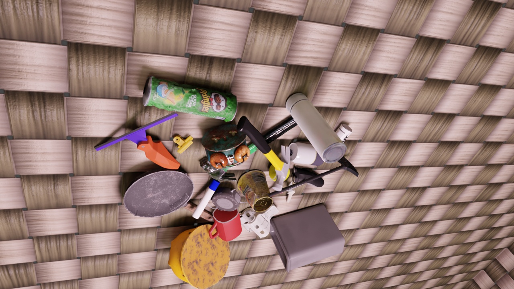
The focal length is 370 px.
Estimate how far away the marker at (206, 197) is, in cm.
114.7
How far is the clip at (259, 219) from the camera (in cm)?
131.1
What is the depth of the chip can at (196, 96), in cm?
89.4
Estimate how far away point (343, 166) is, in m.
1.165
